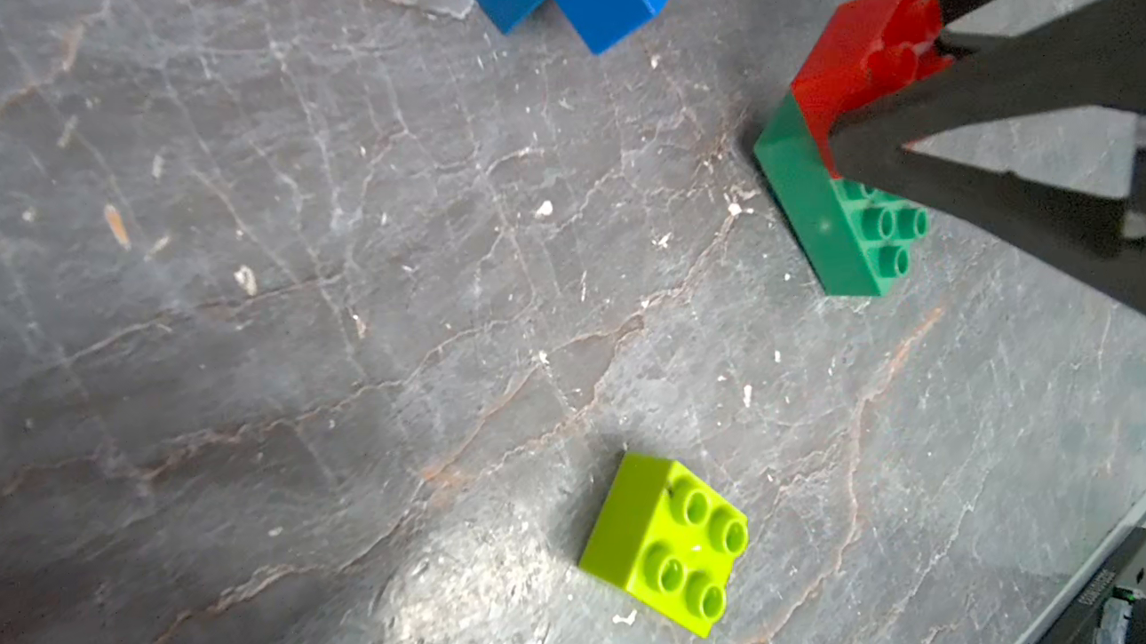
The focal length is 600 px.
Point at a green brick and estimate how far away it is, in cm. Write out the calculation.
Pixel: (668, 537)
Endpoints: (606, 502), (730, 573)
Apparent size = √((730 - 606)² + (573 - 502)²) = 143 px
True size ≈ 3.6 cm
Distance = focal length · true size / apparent size = 600 · 3.6 / 143 = 15.1 cm
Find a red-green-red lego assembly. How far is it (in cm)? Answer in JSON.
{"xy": [876, 53], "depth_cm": 15.2}
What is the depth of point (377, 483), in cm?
12.6
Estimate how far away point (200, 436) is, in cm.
10.8
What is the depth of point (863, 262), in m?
0.19
